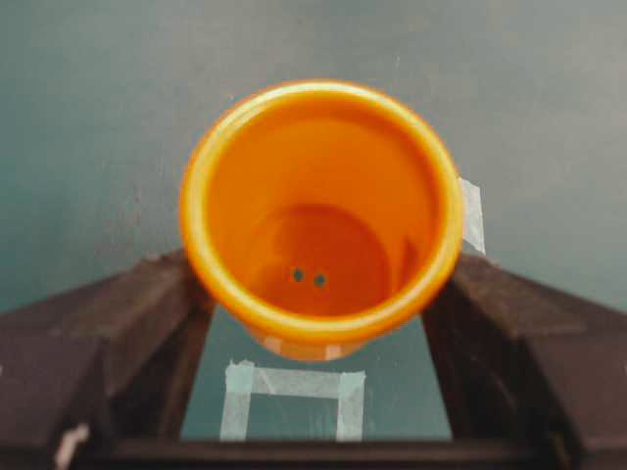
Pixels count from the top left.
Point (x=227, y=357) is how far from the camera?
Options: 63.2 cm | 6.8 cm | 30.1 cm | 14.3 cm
30.1 cm
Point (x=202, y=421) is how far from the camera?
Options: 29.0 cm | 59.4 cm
29.0 cm
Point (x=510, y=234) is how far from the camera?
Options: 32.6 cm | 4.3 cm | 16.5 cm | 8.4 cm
32.6 cm
